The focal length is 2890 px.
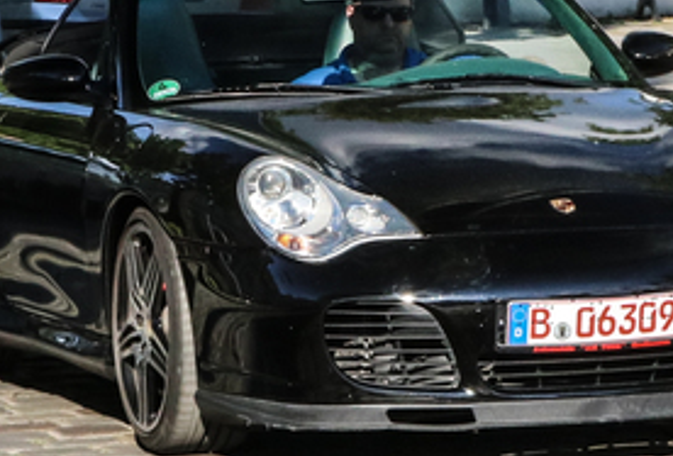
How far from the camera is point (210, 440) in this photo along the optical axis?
7.54 metres

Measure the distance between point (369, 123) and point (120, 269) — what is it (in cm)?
79

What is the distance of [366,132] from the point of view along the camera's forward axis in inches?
293

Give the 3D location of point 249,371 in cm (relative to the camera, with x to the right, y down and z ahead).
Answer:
(-21, 35, 710)

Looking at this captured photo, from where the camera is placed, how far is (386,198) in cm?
709

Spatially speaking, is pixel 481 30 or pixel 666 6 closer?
pixel 481 30

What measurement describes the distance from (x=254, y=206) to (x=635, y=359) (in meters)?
1.01

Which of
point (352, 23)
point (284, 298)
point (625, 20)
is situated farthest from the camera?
point (625, 20)

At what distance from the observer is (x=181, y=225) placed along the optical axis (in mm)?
7305

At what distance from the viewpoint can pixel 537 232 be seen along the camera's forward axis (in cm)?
702

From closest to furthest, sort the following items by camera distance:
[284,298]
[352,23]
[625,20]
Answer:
[284,298], [352,23], [625,20]

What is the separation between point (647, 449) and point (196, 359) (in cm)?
122

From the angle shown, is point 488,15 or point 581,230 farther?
point 488,15

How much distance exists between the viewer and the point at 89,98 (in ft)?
26.8

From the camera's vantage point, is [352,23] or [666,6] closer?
[352,23]

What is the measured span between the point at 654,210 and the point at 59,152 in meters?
1.90

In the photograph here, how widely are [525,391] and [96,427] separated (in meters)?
1.62

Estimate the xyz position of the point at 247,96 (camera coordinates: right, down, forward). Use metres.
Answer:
(-0.25, -0.36, 7.98)

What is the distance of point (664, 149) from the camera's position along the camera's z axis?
745 cm

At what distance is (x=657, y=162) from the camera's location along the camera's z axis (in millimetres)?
7376

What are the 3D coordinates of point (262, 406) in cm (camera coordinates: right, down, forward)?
(-18, 44, 709)

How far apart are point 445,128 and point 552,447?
892 millimetres

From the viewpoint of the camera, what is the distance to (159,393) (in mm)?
7592
